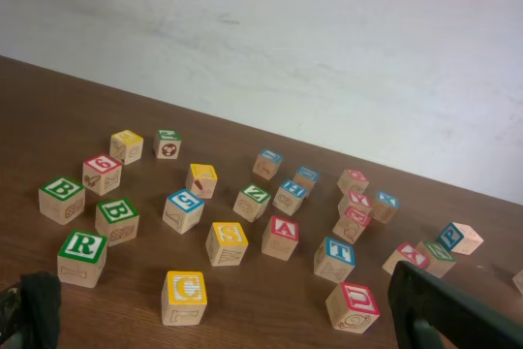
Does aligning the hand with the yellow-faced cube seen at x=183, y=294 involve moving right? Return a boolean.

false

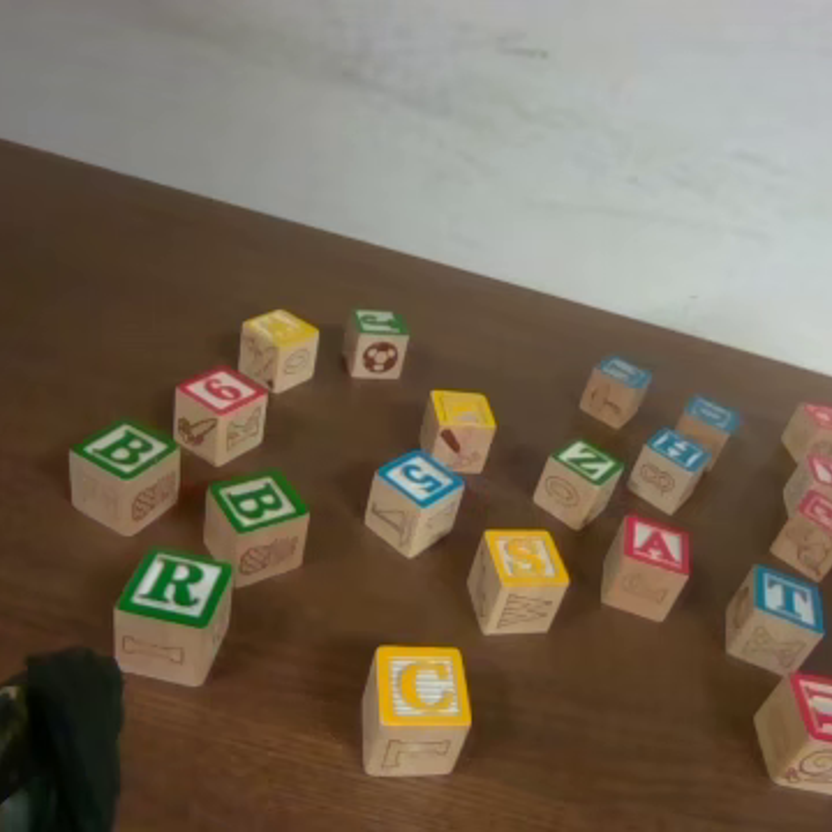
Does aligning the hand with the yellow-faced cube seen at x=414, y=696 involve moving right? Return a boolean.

false

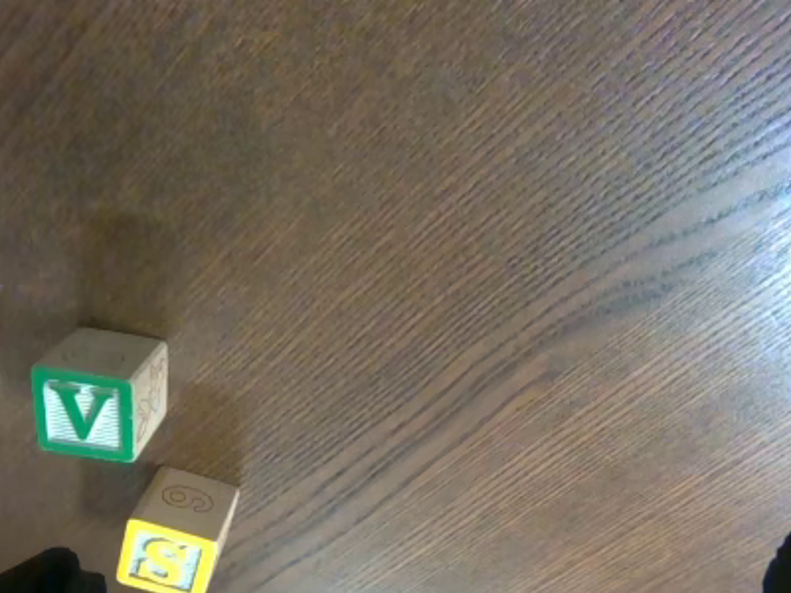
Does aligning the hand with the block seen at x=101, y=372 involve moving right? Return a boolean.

false

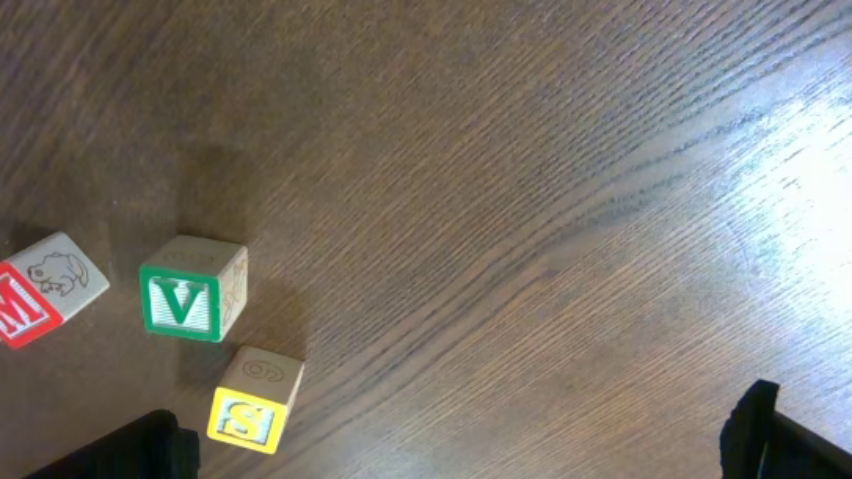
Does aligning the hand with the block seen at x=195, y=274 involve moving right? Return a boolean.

false

